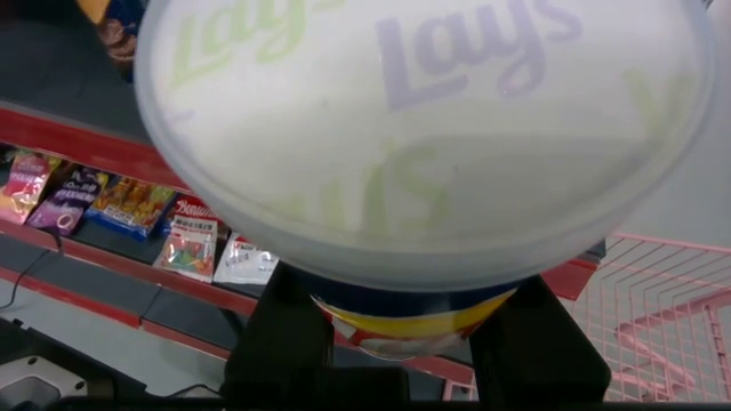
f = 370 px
[request] What's the distance to the spot at pixel (182,347) from the camera position in millimetres?
[reply] Measured from the camera, the spot at pixel (182,347) is 1089 millimetres away.
[request] please estimate depth for the spot at pixel (122,224)
Use millimetres.
[reply] The image puts the spot at pixel (122,224) at a depth of 764 millimetres.
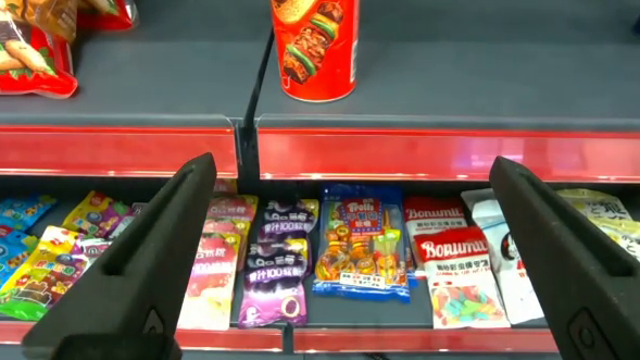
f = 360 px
[request] What's the distance to the spot at pixel (514,348) from the camera position in millimetres?
[reply] Measured from the camera, the spot at pixel (514,348) is 582 millimetres away.
[request] please estimate depth for the spot at pixel (126,249)
Use millimetres.
[reply] The image puts the spot at pixel (126,249) at a depth of 85 millimetres.
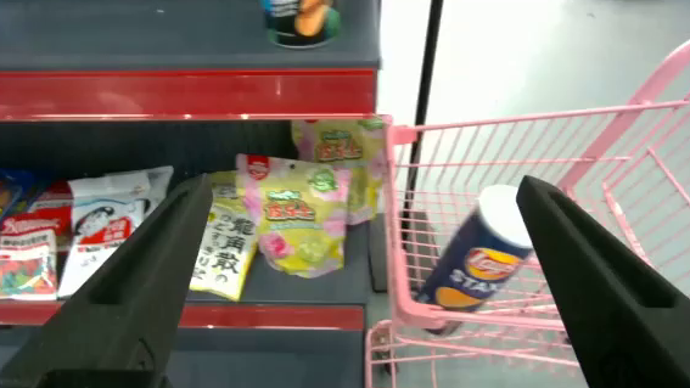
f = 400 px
[request] What's the distance to the spot at pixel (169,134) from the camera position in millimetres?
[reply] Measured from the camera, the spot at pixel (169,134) is 750 millimetres away.
[request] please estimate depth for the spot at pixel (11,32)
Use millimetres.
[reply] The image puts the spot at pixel (11,32) at a depth of 368 millimetres.
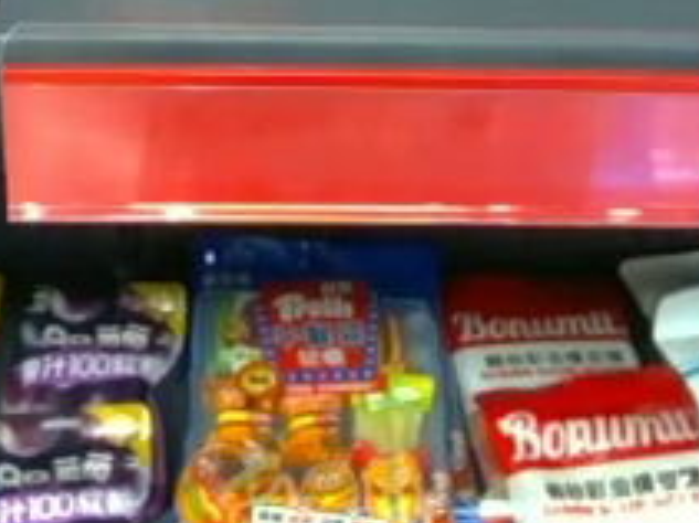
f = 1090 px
[request] What's the distance to the spot at pixel (84,41) from the camera position in millimetres?
[reply] Measured from the camera, the spot at pixel (84,41) is 265 millimetres away.
[request] please estimate depth for the spot at pixel (409,177)
Use millimetres.
[reply] The image puts the spot at pixel (409,177) at a depth of 281 millimetres.
